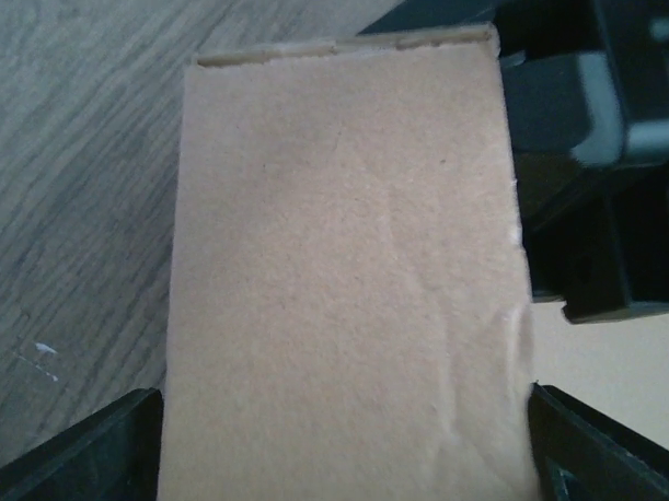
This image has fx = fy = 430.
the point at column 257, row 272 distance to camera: 80 mm.
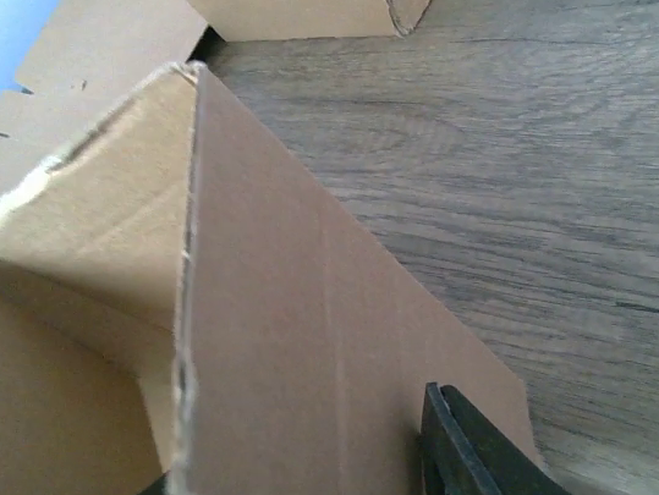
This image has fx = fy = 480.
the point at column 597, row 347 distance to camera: 186 mm.
